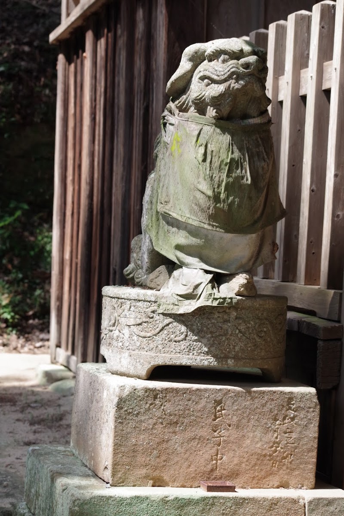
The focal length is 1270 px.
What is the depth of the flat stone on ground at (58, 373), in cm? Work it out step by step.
Edge pixels: (36, 377), (74, 374)
Real size: about 35.7 cm
Size in the image = sqrt((74 - 36)^2 + (377 - 374)^2) = 38 px
Depth = focal length * real size / size in the image = 1270 * 35.7 / 38 = 1193.1 cm
